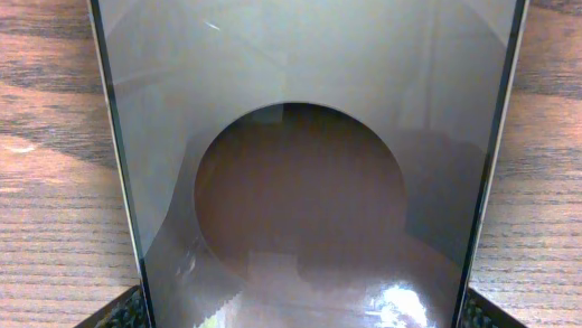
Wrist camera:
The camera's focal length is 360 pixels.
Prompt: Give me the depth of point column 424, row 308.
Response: ~85 mm

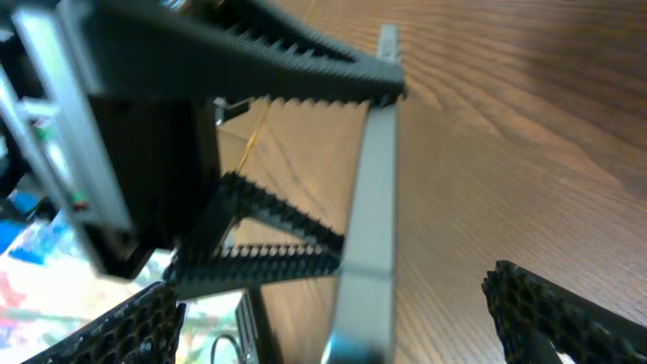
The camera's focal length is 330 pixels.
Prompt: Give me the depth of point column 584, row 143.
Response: ~205 mm

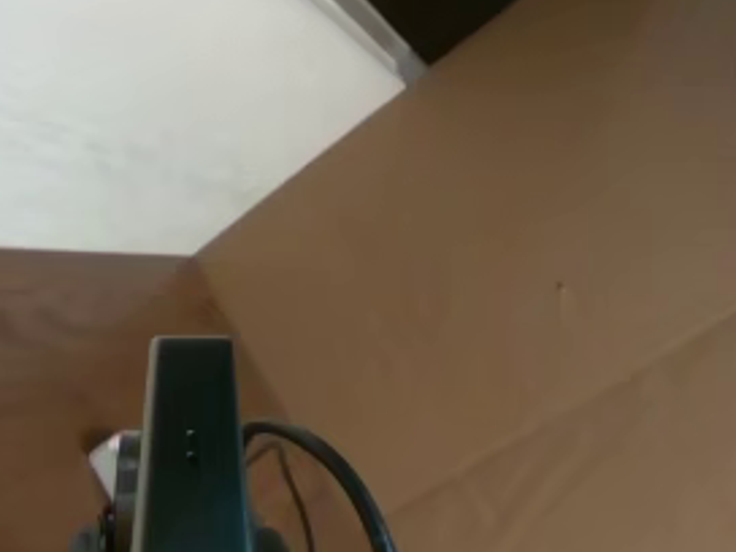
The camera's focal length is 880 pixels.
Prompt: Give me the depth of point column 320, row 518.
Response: ~1035 mm

